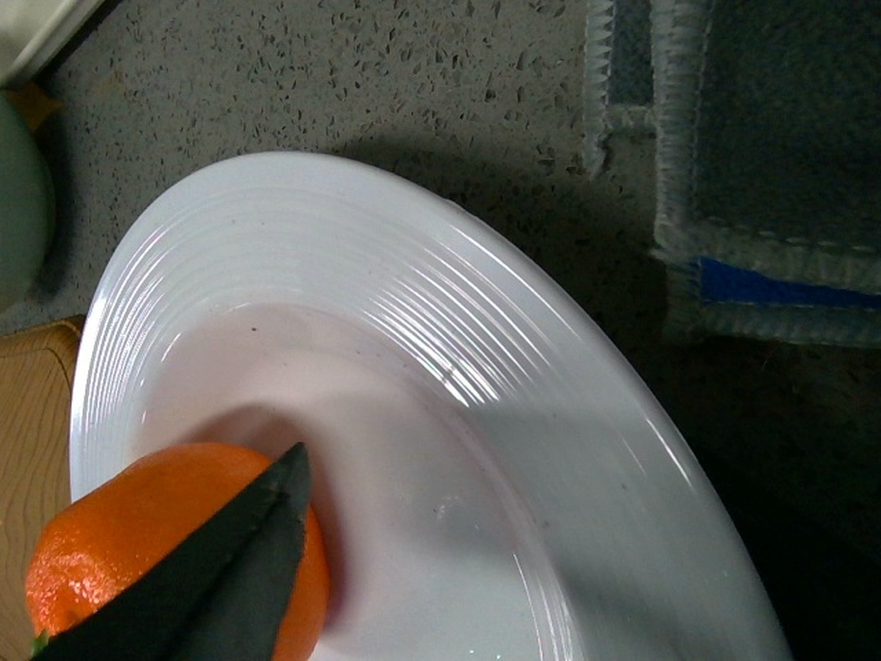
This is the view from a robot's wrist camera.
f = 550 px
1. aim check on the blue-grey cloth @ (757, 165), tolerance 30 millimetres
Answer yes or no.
No.
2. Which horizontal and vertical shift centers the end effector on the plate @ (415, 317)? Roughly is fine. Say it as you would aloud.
Left: twelve millimetres, up: twenty-five millimetres.
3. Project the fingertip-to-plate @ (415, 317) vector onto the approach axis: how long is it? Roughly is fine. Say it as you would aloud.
Nine millimetres.
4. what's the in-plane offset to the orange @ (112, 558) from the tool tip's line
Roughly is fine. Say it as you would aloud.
Left: eighty-one millimetres, down: thirty-three millimetres.
